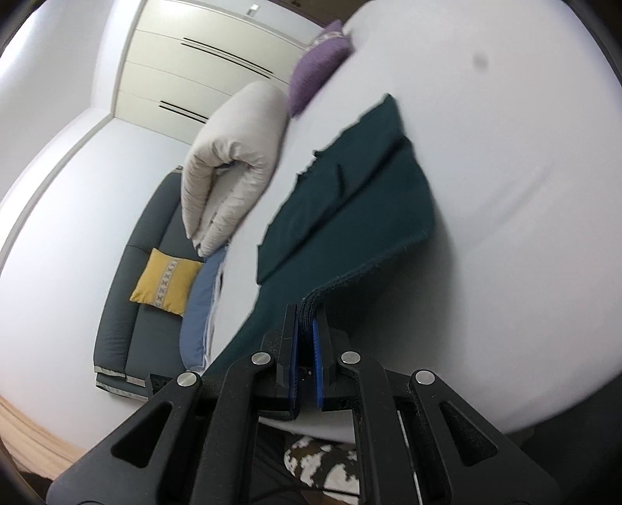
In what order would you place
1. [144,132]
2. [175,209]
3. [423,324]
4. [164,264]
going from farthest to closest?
[144,132] → [175,209] → [164,264] → [423,324]

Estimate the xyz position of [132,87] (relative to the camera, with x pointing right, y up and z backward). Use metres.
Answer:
(-1.807, 1.676, -1.595)

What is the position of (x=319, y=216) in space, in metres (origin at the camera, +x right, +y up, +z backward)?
(0.029, 0.055, -0.445)

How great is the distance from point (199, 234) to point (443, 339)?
1357mm

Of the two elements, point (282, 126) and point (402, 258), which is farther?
point (282, 126)

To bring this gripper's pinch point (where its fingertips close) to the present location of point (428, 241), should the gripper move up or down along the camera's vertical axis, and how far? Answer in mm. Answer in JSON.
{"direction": "up", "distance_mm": 42}

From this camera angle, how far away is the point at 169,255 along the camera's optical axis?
1.445 metres

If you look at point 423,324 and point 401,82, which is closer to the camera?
point 423,324

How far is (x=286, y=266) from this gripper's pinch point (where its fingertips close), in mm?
389

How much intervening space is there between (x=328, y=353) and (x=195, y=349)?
1.142m

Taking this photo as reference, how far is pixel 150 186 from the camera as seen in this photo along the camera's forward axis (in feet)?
6.130

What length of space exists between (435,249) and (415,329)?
0.283 ft

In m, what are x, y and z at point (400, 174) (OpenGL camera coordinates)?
(0.131, 0.097, -0.294)

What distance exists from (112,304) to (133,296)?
0.182m

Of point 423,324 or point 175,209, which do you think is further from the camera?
point 175,209

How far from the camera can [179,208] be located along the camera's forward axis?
69.10 inches

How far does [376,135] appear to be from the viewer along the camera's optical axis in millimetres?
359

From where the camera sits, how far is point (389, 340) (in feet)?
0.778

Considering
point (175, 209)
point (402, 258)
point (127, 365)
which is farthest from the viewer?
point (175, 209)

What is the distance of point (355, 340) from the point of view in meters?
0.276

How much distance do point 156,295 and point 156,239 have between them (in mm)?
525

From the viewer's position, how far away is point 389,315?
0.250 m

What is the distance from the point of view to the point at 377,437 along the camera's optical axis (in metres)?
0.043

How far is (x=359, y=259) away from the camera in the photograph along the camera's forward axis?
316 millimetres

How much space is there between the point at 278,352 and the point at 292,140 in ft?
2.898

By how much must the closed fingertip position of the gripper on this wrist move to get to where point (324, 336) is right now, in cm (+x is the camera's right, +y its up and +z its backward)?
(0.7, 0.1, 3.8)

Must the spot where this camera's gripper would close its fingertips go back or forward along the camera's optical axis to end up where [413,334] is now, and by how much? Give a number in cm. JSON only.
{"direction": "forward", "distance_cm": 8.6}
